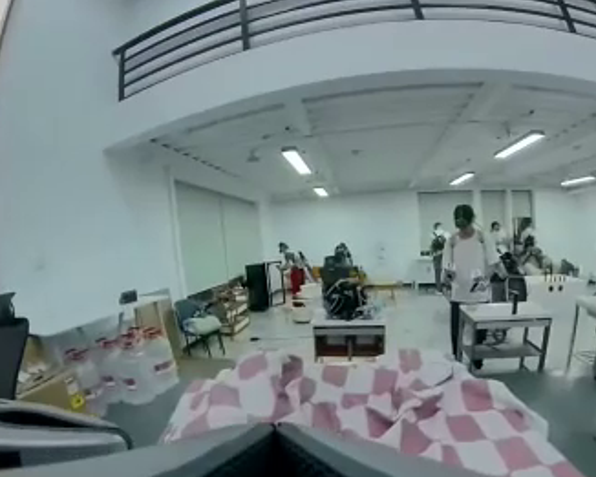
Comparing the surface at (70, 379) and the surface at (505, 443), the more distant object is the surface at (70, 379).
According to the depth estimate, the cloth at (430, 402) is 1.6 feet from the camera.
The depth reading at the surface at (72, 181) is 7.4 feet.
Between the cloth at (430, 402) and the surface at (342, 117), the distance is 11.1 feet.
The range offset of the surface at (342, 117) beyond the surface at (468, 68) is 5.0 feet.
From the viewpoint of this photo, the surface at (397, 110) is 10.4 feet away.
